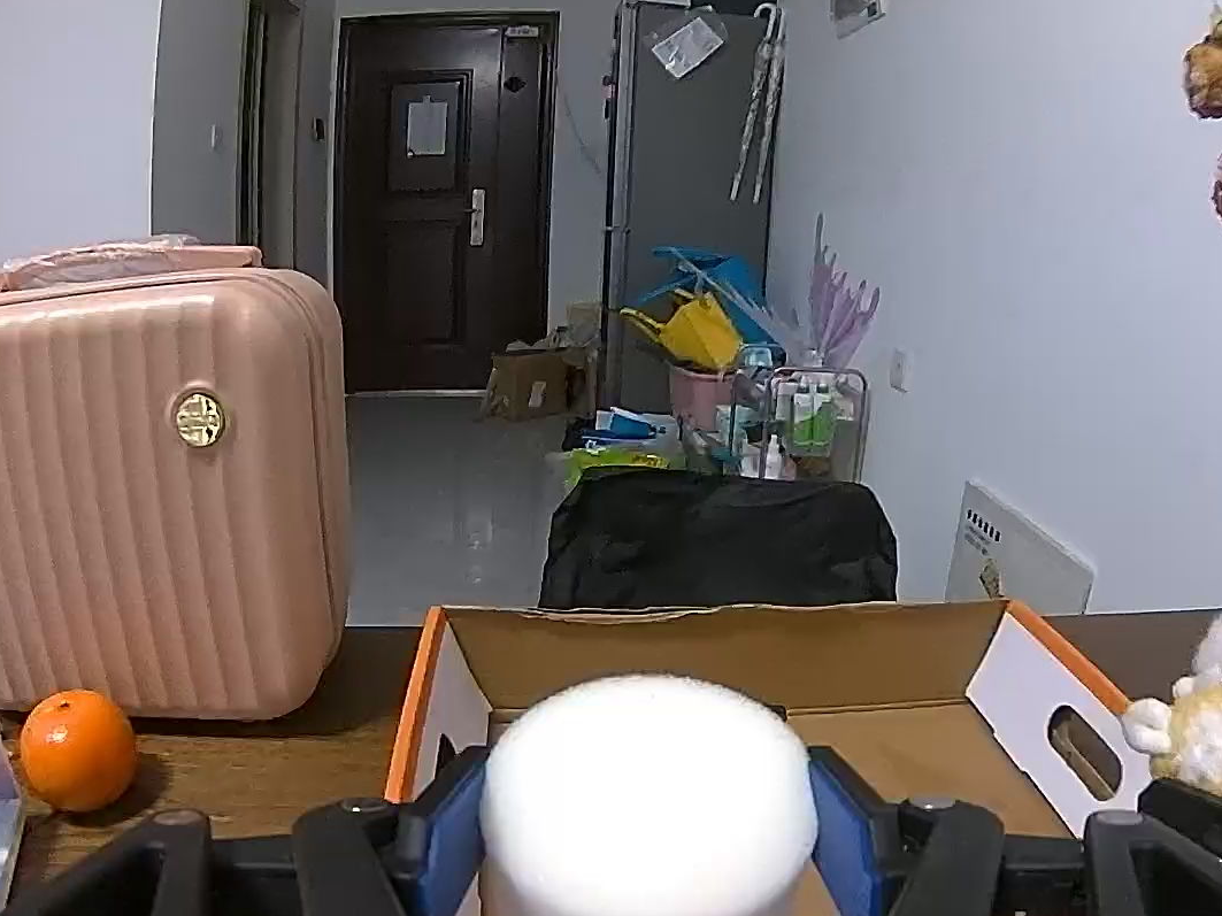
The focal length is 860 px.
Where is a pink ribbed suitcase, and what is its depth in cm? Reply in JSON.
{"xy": [94, 489], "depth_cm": 35.5}
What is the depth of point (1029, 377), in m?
1.301
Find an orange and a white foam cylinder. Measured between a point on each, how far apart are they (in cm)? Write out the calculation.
Orange: at (79, 749), depth: about 33.2 cm
White foam cylinder: at (646, 839), depth: about 11.6 cm
Offset across the image: about 27.3 cm
Depth offset = 33.2 - 11.6 = 21.6 cm
Distance = sqrt(offset across the image^2 + depth offset^2) = sqrt(27.3^2 + 21.6^2) = 34.8 cm
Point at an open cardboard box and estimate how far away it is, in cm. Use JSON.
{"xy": [1025, 684], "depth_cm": 44.4}
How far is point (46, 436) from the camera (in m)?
0.339
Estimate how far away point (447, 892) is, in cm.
10.5
